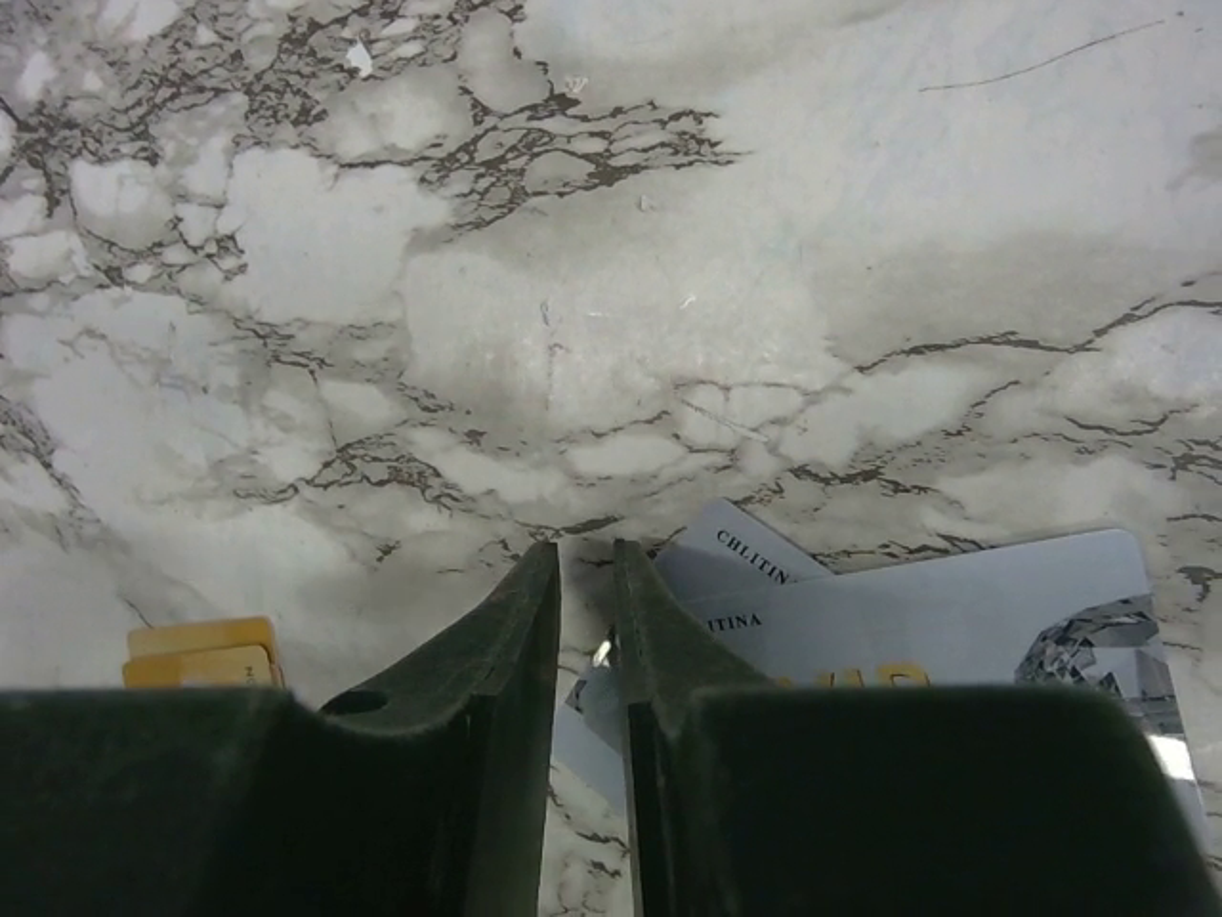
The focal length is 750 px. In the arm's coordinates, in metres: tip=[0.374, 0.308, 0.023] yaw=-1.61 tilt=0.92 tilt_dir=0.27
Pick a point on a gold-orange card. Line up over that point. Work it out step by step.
Gold-orange card: at (243, 663)
Going straight down, the gripper lands at: (599, 557)
Gap right in the picture ~ -0.098 m
Gap up in the picture ~ -0.032 m
Picture right, in the arm's axes = (cos(yaw), sin(yaw)) = (cos(-1.61), sin(-1.61)) = (-0.039, -0.999)
Picture up, in the arm's axes = (-sin(yaw), cos(yaw)) = (0.999, -0.039)
Move = gap right * picture right + gap up * picture up = -0.098 * (-0.039, -0.999) + (-0.032) * (0.999, -0.039) = (-0.028, 0.099) m
Target = tip + move = (0.374, 0.308) + (-0.028, 0.099) = (0.346, 0.407) m
Distance to move = sqrt((-0.028)**2 + 0.099**2) = 0.103 m
Lined up to begin with (within 0.02 m)? 0.103 >= 0.02, so no
